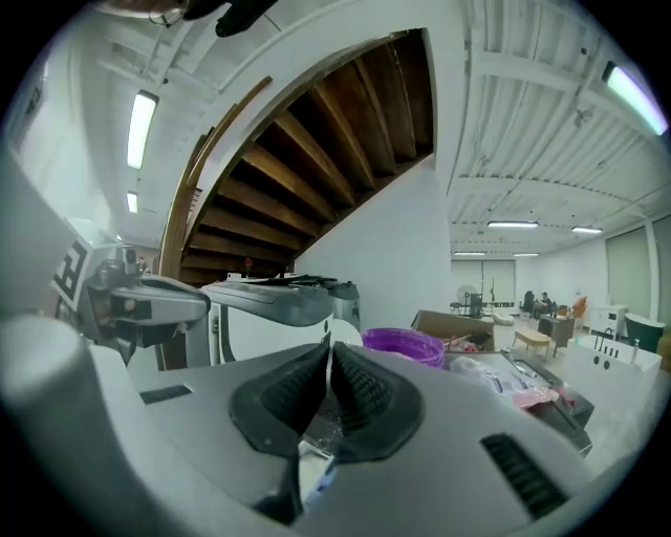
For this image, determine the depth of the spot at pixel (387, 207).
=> The distance between the lens and the spot at pixel (387, 207) is 1.57 m.
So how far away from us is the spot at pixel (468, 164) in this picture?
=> Looking through the camera, the spot at pixel (468, 164) is about 1.42 m away.
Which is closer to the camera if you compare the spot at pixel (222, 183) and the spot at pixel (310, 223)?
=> Depth-wise, of the spot at pixel (222, 183) and the spot at pixel (310, 223), the nearer is the spot at pixel (222, 183).
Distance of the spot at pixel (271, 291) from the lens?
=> From the lens, the spot at pixel (271, 291) is about 0.55 m away.
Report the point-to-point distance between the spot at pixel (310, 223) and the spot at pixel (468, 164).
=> Straight-line distance, the spot at pixel (310, 223) to the spot at pixel (468, 164): 2.09 m.
